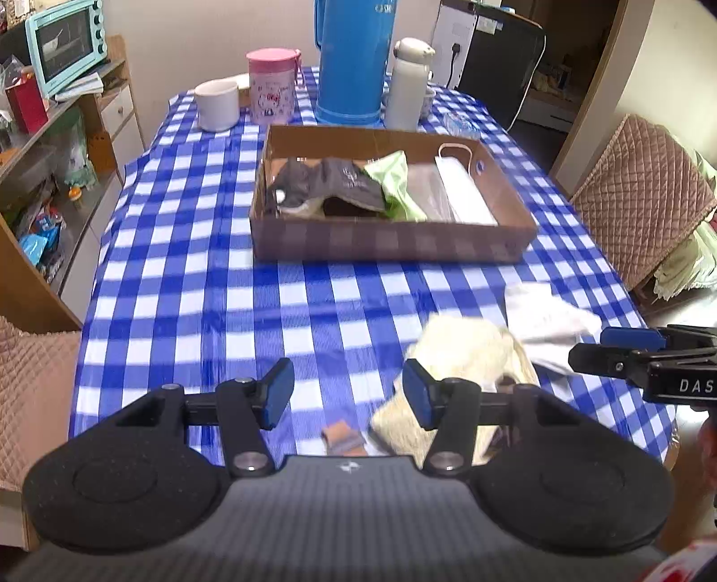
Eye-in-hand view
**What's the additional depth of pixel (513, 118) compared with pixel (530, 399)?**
My estimate is 37.5 inches.

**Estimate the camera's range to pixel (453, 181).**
The camera is 17.8 inches from pixel (453, 181).

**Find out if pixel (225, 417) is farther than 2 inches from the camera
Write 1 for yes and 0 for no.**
1

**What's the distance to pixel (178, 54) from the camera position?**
It's about 36.9 inches away.

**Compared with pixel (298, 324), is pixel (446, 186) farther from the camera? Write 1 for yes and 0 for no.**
1

